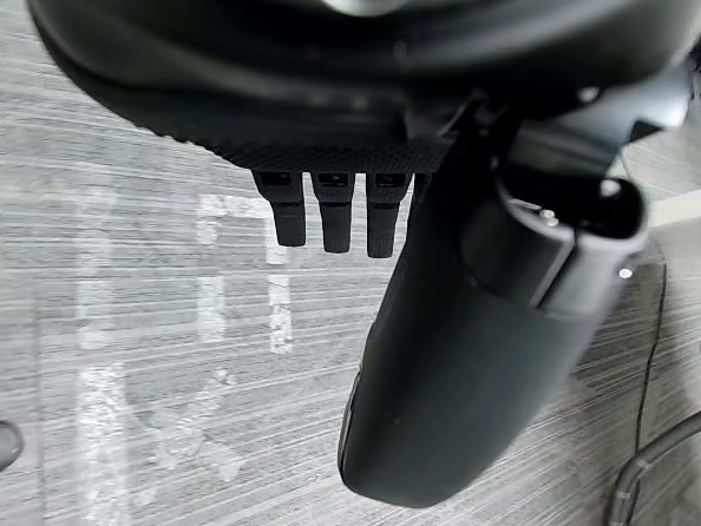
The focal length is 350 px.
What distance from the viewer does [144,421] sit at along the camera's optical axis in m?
0.503

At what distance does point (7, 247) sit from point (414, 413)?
0.578 m

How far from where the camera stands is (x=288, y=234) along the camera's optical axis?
16.5cm

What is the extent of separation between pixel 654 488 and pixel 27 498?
1.718 m

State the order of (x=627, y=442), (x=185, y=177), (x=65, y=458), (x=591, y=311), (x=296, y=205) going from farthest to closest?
1. (x=627, y=442)
2. (x=185, y=177)
3. (x=65, y=458)
4. (x=296, y=205)
5. (x=591, y=311)

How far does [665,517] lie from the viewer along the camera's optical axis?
1.165 m

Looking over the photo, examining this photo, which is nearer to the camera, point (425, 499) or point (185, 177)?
point (425, 499)

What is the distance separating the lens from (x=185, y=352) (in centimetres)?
54.3

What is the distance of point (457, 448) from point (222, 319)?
1.857ft

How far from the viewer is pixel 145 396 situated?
0.508 metres

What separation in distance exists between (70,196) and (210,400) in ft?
1.138

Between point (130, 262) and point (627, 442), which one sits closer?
point (130, 262)

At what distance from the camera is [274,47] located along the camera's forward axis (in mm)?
45

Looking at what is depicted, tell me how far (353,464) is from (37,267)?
553mm

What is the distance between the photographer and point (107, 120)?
0.524 m

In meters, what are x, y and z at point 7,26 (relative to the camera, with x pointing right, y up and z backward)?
(-0.455, 0.314, -0.476)

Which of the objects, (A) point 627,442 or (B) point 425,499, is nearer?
(B) point 425,499

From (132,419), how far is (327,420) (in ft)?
1.010

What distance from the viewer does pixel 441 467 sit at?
65 mm

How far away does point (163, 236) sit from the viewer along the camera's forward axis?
542mm

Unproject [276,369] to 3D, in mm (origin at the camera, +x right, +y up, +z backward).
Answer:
(-127, -186, -609)

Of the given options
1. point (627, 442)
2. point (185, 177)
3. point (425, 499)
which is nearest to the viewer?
point (425, 499)

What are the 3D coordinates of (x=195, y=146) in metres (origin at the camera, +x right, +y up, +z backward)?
(-0.249, 0.187, -0.585)
